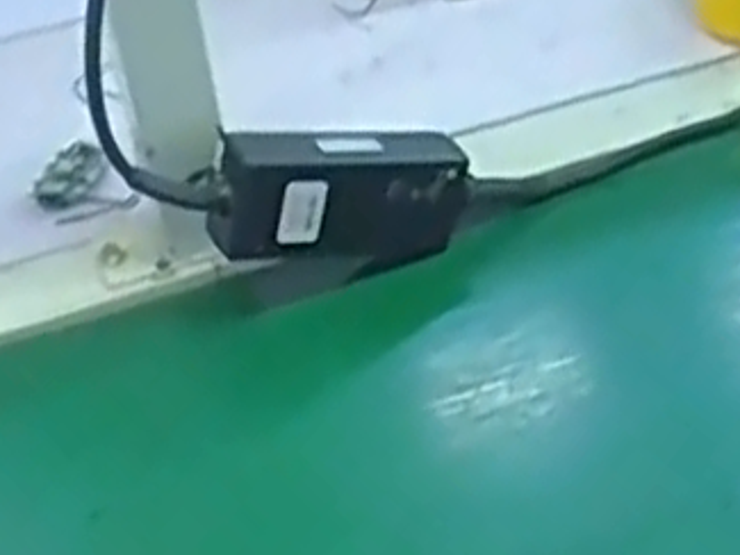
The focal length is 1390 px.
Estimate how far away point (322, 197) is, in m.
0.614
